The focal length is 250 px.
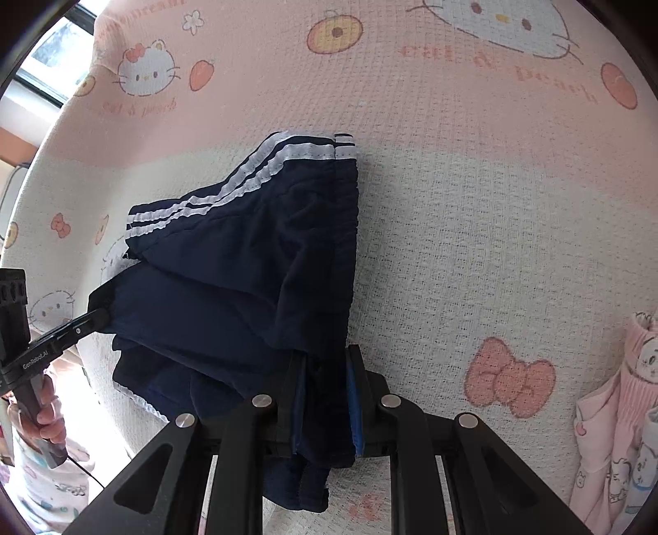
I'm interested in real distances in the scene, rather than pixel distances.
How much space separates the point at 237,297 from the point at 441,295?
105 mm

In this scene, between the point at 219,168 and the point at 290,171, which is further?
the point at 219,168

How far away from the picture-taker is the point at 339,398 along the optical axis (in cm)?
9.7

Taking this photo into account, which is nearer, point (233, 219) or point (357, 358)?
point (357, 358)

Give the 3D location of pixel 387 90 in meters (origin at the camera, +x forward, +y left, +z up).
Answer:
(0.136, -0.041, 0.133)

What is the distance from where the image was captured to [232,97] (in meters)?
0.184

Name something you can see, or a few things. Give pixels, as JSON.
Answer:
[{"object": "shorts", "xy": [247, 268]}, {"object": "blanket", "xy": [494, 206]}, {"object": "window", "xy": [45, 58]}]

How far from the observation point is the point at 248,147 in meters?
0.169

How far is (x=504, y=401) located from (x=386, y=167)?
0.480ft

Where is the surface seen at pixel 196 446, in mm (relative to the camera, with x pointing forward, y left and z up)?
(49, 35, -44)

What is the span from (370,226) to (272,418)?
0.105 m

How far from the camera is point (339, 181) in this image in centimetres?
11.4

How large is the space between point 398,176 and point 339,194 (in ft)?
0.144

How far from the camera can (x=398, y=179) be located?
13.1 centimetres

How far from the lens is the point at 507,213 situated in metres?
0.109

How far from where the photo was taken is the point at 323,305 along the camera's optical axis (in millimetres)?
104

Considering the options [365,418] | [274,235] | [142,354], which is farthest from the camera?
[142,354]

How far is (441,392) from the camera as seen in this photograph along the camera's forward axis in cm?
11.0
